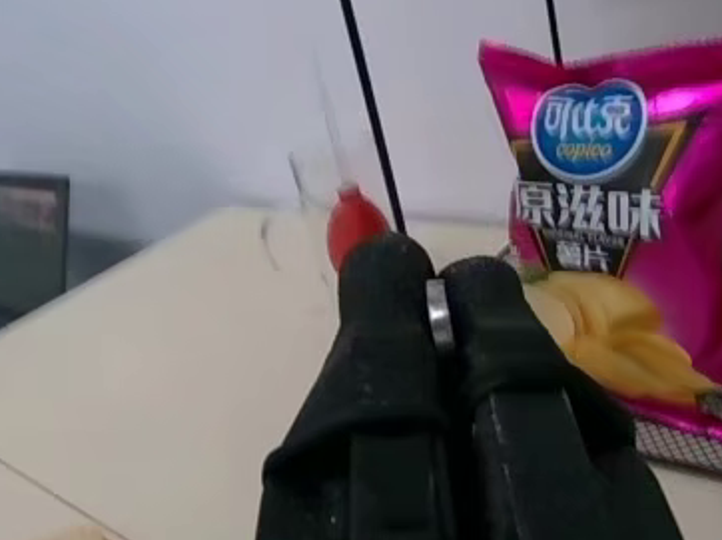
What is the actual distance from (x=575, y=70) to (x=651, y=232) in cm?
9.0

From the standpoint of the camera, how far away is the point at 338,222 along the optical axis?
1.859 ft

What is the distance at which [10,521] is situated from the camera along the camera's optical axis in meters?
0.47

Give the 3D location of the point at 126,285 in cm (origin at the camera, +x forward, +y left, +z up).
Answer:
(77.0, 23.2, -1.6)

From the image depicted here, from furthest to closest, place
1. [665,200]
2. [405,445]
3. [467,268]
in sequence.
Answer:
[665,200]
[467,268]
[405,445]

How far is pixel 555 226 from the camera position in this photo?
375 millimetres

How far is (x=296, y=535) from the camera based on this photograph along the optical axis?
0.06 metres

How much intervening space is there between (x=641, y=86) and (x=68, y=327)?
0.56 meters

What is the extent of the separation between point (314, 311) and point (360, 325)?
21.19 inches

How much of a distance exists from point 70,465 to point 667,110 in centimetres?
41.2

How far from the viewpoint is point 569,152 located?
362mm

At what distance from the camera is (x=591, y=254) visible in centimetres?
36.6

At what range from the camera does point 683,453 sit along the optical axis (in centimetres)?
37.3

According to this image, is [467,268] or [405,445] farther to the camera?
[467,268]

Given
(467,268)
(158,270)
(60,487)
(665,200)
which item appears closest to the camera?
(467,268)

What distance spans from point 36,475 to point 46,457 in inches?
0.74

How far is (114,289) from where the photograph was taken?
2.533ft

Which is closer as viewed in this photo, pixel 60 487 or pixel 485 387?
pixel 485 387

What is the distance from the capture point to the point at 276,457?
0.221ft

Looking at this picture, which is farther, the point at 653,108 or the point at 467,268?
the point at 653,108

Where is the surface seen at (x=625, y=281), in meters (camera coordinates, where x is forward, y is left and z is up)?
(0.359, -0.121, -0.005)

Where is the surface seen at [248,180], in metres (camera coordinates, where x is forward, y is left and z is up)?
(0.877, 0.126, 0.102)

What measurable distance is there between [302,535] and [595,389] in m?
0.03
